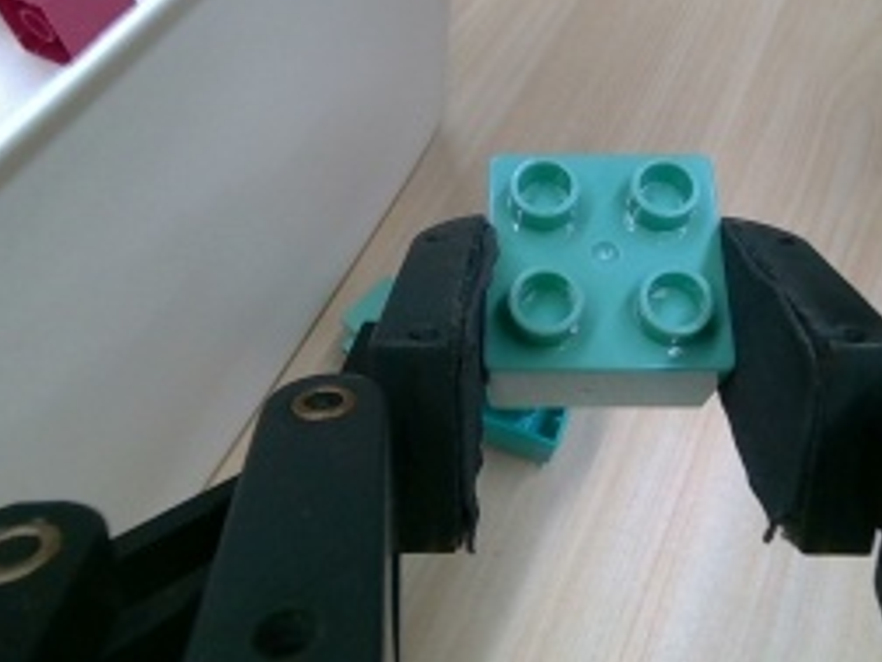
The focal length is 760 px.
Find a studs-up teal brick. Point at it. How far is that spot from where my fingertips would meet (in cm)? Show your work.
Where the fingertips would meet: at (603, 295), depth ≈ 11.4 cm
Studs-up teal brick: at (607, 306), depth ≈ 9.0 cm
Forward = object depth - fingertip depth = 9.0 - 11.4 = -2.4 cm
Right of the fingertips ≈ -0.1 cm
Down from the fingertips ≈ 0.0 cm
Distance = √(forward² + right² + down²) = √((-2.4)² + (-0.1)² + 0.0²) = 2.4 cm
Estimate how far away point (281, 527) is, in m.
0.050
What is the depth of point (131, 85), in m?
0.106
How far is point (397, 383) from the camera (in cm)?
6.7
